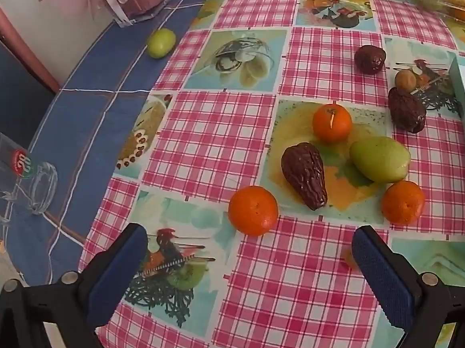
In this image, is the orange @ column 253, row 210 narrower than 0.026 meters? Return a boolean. False
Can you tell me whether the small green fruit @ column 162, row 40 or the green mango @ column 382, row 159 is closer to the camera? That's the green mango.
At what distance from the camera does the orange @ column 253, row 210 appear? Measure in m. Estimated at 0.177 meters.
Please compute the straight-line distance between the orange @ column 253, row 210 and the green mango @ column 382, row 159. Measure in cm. Around 10.6 centimeters, point to point.
